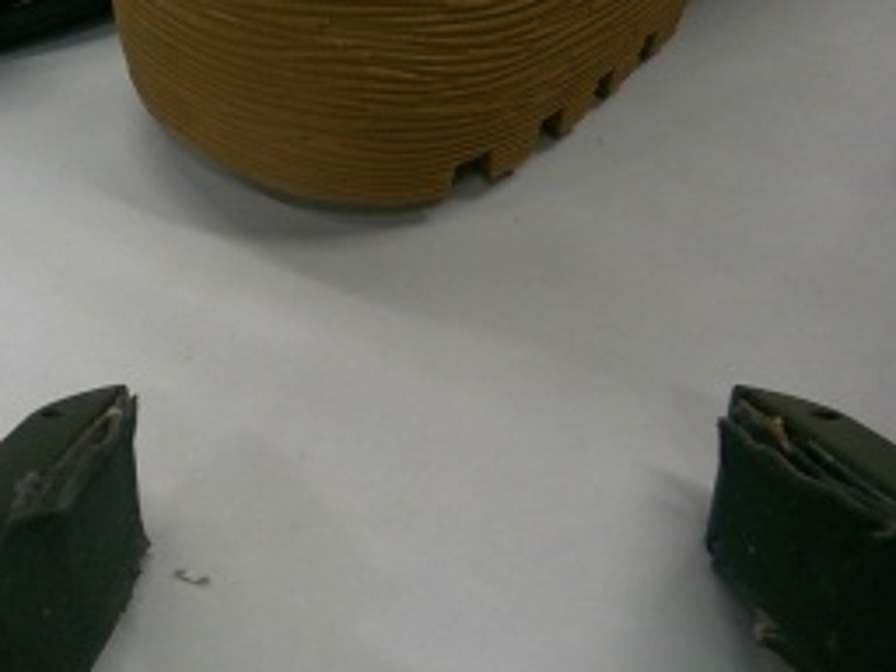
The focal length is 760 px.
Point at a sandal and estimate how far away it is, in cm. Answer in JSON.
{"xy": [351, 82], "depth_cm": 11.4}
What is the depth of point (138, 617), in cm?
9.9
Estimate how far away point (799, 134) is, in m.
0.151
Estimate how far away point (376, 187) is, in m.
0.129
